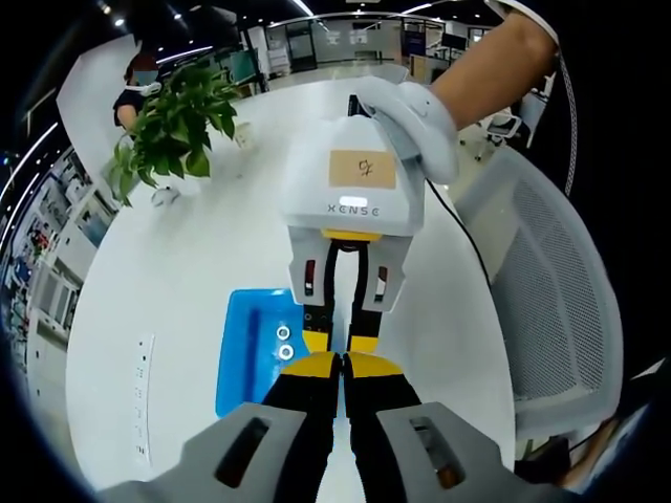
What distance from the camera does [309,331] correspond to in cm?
16.4

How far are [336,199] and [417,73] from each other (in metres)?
5.797

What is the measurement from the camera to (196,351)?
0.264 meters

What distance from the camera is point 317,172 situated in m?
0.088

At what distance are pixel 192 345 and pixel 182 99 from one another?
506mm

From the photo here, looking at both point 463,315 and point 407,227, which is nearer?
point 407,227

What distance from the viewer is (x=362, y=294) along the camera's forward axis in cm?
16.3

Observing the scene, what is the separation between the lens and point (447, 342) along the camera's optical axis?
0.248 metres

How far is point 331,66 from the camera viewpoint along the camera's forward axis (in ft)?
13.855

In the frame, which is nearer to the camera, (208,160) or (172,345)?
(172,345)

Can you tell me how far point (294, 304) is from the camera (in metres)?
0.281

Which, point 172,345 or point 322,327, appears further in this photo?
point 172,345

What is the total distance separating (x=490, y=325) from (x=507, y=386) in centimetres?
9.8

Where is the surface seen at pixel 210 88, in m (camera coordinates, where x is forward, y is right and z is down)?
(0.330, -0.293, -0.369)

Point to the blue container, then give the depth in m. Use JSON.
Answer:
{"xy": [243, 357], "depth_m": 0.249}

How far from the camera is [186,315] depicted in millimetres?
300

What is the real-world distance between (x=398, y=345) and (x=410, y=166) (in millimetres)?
228

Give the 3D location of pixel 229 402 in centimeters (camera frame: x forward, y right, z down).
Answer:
(19.3, -13.2, 17.9)
